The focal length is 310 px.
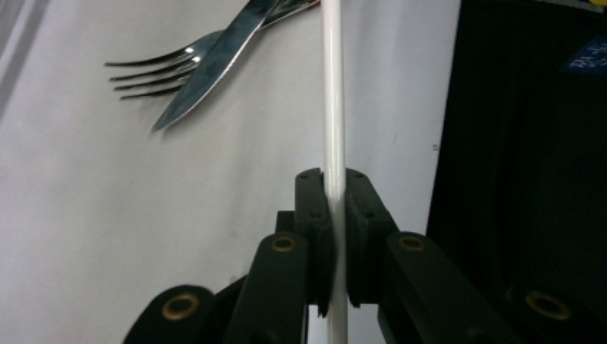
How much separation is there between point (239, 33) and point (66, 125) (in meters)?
0.099

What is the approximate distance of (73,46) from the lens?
0.164 m

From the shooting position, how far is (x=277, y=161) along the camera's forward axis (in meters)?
0.152

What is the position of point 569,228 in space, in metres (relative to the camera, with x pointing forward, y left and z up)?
(0.172, -0.148, -0.031)

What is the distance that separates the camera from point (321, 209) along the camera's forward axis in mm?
84

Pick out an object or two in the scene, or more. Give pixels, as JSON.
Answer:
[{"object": "rod", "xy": [332, 86]}]

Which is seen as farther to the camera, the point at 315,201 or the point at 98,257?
the point at 98,257

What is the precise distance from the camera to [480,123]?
0.194 meters

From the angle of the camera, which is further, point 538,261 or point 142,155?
point 538,261

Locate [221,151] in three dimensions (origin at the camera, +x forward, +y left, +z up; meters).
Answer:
(0.153, 0.041, 0.010)

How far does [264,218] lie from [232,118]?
5.3 centimetres

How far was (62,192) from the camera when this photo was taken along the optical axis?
0.150 m

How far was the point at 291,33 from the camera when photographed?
0.165m

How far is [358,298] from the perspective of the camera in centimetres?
8.0

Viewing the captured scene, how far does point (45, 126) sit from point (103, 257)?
0.243 ft

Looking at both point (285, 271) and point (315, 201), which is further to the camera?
point (315, 201)

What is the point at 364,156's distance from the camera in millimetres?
153

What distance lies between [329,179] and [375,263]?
2.8 cm
